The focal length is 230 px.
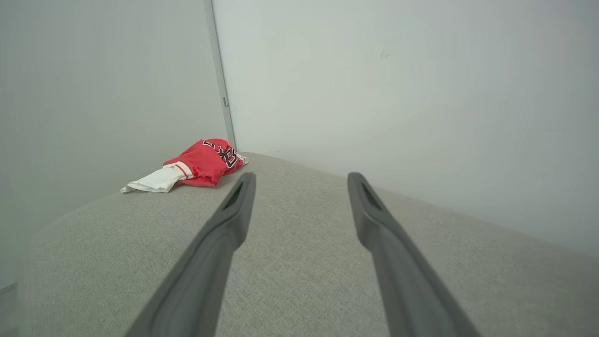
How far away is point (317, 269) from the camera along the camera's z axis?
0.266 m

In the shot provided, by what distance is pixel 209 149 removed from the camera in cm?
50.1

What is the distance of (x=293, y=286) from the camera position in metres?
0.248

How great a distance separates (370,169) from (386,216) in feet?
1.924

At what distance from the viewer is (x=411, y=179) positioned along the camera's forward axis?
0.575 m

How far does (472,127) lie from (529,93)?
10.3 centimetres

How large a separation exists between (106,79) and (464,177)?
987 millimetres

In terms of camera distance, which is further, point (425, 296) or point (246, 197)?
point (246, 197)

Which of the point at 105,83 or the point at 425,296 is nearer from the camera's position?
the point at 425,296

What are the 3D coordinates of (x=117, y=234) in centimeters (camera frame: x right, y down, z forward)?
(-28.5, 10.7, 34.6)

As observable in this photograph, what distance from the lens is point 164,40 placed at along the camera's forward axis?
0.741 metres

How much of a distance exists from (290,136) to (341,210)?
1.547 feet

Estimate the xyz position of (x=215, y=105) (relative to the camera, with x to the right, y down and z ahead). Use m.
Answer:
(-0.345, -0.252, 0.937)

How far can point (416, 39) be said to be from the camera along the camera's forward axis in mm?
479

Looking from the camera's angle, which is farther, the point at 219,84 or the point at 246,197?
the point at 219,84

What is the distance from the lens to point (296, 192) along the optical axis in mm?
434

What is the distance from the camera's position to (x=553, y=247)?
30.0 cm
